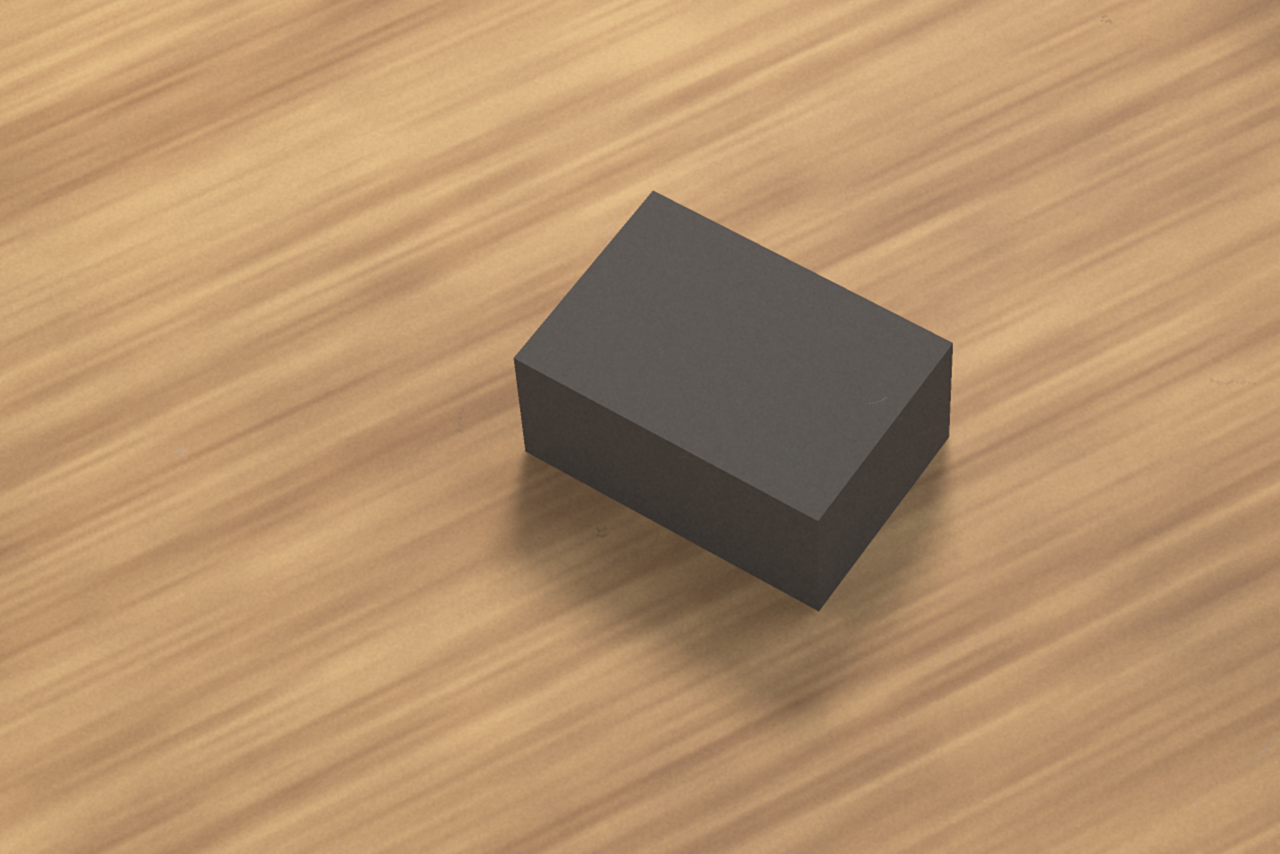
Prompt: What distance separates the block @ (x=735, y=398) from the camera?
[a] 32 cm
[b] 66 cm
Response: b

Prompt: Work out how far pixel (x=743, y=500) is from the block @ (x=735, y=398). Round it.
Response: 2 cm

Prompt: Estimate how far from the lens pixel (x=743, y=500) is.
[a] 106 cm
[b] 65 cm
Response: b

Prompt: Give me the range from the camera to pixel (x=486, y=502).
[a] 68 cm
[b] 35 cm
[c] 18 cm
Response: a

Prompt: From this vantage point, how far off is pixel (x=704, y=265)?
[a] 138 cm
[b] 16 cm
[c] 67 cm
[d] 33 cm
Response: c

